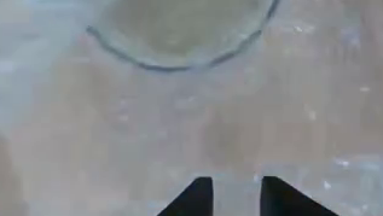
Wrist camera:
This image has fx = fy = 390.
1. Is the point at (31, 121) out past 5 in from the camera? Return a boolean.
true
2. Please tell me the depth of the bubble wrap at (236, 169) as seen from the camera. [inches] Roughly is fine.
Estimated at 11 in.
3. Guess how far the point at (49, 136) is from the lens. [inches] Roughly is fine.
Depth: 11 in.
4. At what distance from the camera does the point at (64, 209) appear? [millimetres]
I'd say 286 mm.
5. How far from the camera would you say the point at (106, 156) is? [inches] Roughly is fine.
Close to 11 in.
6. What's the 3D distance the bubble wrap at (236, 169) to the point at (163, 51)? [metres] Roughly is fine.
0.09 m or so.
